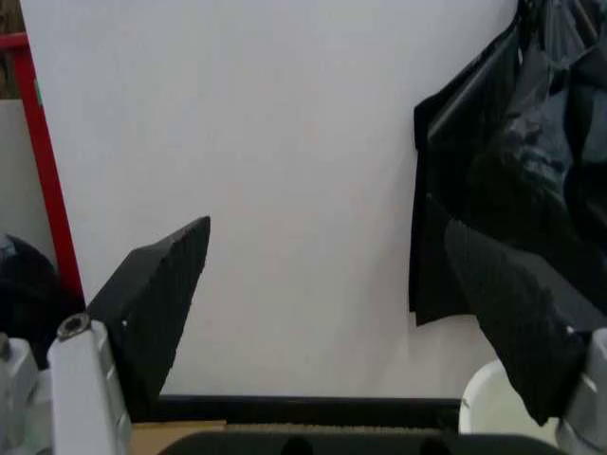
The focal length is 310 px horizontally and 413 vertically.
Input: between the spot at pixel x=585, y=140 and the spot at pixel x=121, y=162 which is further from camera
Output: spot at pixel x=121, y=162
Input: If I'm looking through this camera, how far away is the spot at pixel x=243, y=409 (centimeters)? Number only.
Output: 62.5
Input: I'd like to know how much farther the spot at pixel x=94, y=238 is than the spot at pixel x=536, y=168 from where the camera is. Use centimeters. Number only.
Output: 10.4
Input: Give me the depth of the spot at pixel x=38, y=51. Use centimeters. Number only.
Output: 47.1
Input: Depth estimate for the spot at pixel x=520, y=124, please. Use centimeters. Number only.
Output: 44.0
Input: What's the 3D distance the spot at pixel x=38, y=51 to the spot at pixel x=520, y=124 (centimeters)? Number only.
Output: 72.9
